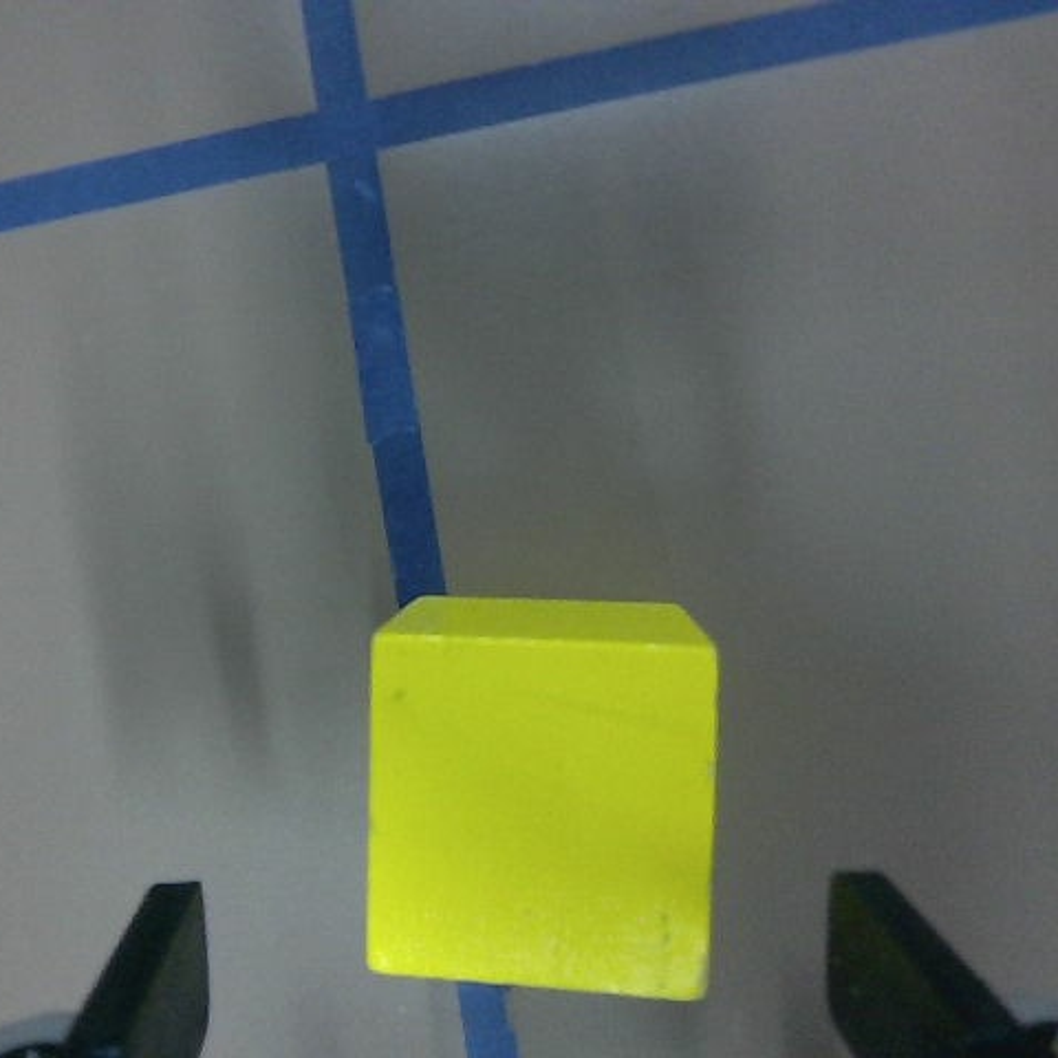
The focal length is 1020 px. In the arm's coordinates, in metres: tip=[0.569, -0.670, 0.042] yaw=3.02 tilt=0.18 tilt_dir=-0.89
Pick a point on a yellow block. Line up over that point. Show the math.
Yellow block: at (545, 732)
Where the gripper would land: (510, 899)
Gap right in the picture ≈ 0.007 m
Gap up in the picture ≈ 0.029 m
Picture right, in the arm's axes = (cos(yaw), sin(yaw)) = (cos(3.02), sin(3.02)) = (-0.993, 0.121)
Picture up, in the arm's axes = (-sin(yaw), cos(yaw)) = (-0.121, -0.993)
Move = gap right · picture right + gap up · picture up = 0.007 · (-0.993, 0.121) + 0.029 · (-0.121, -0.993) = (-0.010, -0.028) m
Goal = tip + move = (0.569, -0.670) + (-0.010, -0.028) = (0.559, -0.698) m
Distance to move = √((-0.010)² + (-0.028)²) = 0.030 m
Lined up before moving (within 0.02 m)? 0.030 ≥ 0.02, so no
